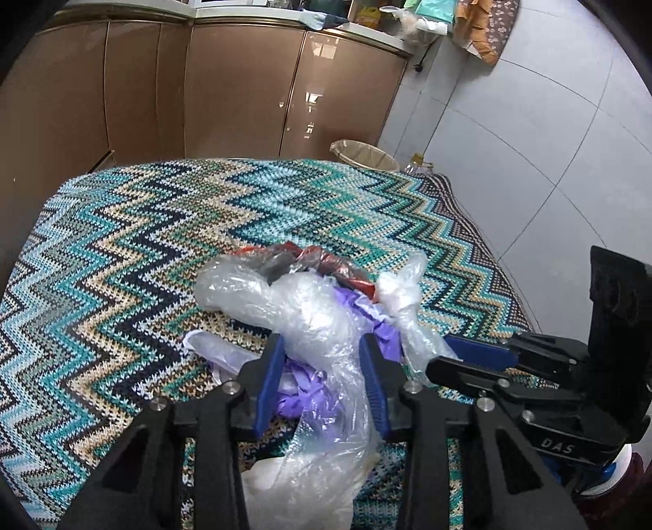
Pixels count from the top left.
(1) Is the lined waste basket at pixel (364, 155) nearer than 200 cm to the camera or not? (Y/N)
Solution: Y
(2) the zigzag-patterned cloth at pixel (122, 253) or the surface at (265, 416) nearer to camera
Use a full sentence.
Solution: Depth-wise, of the zigzag-patterned cloth at pixel (122, 253) and the surface at (265, 416), the nearer is the surface at (265, 416).
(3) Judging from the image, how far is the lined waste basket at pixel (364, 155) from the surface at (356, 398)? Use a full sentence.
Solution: From the lined waste basket at pixel (364, 155) to the surface at (356, 398) it is 107.4 cm.
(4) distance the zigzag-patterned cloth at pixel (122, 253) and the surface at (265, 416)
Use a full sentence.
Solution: The 3D distance between the zigzag-patterned cloth at pixel (122, 253) and the surface at (265, 416) comes to 18.5 cm.
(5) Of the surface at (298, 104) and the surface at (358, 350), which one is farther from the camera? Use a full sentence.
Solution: Out of the surface at (358, 350) and the surface at (298, 104), the one further from the camera is the surface at (298, 104).
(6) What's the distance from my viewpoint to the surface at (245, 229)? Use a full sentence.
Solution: The surface at (245, 229) sits 21.0 cm from the camera.
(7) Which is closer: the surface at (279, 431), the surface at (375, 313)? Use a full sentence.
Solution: Between the surface at (279, 431) and the surface at (375, 313), the lens is nearest to the surface at (279, 431).
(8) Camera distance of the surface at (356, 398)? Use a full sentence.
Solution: The surface at (356, 398) lies at roughly 10.4 cm from the camera.
